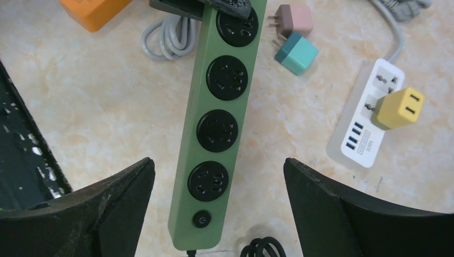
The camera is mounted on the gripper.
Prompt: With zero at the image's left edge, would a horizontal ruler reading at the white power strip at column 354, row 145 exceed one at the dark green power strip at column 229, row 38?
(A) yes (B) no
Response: (A) yes

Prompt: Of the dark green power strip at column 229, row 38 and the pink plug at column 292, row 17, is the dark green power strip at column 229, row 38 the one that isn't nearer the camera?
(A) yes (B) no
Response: (B) no

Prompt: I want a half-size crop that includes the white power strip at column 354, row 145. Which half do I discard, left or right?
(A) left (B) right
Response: (A) left

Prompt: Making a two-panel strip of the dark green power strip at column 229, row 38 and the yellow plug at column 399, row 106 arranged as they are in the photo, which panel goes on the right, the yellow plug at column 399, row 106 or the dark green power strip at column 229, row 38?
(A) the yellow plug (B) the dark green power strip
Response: (A) the yellow plug

